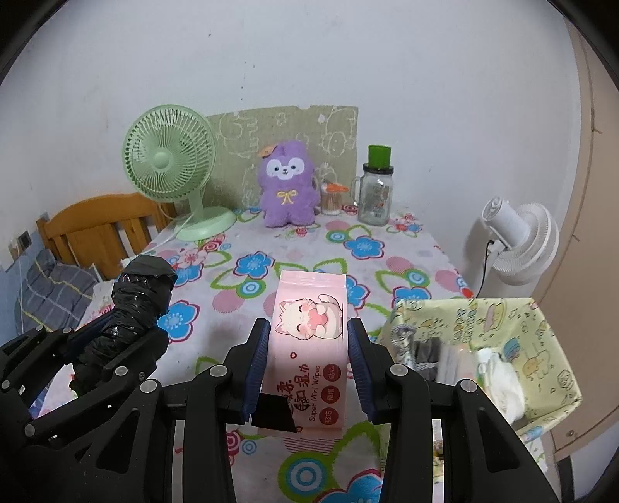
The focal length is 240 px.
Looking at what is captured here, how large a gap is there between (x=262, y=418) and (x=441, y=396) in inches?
3.05

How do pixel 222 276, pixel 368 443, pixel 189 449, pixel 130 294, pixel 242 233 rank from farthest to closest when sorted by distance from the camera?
pixel 242 233 → pixel 222 276 → pixel 368 443 → pixel 130 294 → pixel 189 449

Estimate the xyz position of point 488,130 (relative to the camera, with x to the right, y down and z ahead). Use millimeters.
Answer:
(563, -419, 489)

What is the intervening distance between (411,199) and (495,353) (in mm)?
528

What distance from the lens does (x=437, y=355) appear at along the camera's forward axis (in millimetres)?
201

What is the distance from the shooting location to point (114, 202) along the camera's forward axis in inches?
23.28

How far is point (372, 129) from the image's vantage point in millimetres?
541

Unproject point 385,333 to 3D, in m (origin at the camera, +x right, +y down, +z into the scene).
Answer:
(0.076, 0.067, 0.219)

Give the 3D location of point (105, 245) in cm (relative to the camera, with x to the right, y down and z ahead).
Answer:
(-79.1, -7.9, 68.3)

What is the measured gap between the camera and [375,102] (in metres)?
0.495

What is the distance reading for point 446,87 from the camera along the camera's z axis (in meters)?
0.439

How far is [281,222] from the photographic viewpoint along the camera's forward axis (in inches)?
21.33

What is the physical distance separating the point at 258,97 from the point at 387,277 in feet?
1.746

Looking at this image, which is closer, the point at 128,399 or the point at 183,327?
the point at 128,399

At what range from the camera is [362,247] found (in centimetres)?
46.6

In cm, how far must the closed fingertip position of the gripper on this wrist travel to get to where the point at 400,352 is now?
8.3

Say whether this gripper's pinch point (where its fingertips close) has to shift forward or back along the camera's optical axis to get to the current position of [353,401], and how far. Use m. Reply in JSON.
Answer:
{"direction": "forward", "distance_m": 0.091}

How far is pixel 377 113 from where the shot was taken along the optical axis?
0.514 m

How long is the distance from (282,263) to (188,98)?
535 millimetres

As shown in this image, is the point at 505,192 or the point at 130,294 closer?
the point at 130,294

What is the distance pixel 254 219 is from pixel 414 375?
1.884 feet

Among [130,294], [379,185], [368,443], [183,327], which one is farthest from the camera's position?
[379,185]

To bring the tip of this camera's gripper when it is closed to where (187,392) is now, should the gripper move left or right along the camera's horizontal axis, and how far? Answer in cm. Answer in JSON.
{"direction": "left", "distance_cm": 4.3}

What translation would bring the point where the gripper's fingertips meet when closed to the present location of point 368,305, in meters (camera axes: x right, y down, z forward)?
(0.088, 0.022, 0.209)

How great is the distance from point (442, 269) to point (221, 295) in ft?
1.303

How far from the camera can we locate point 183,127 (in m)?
0.348

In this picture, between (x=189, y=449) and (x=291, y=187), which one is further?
(x=291, y=187)
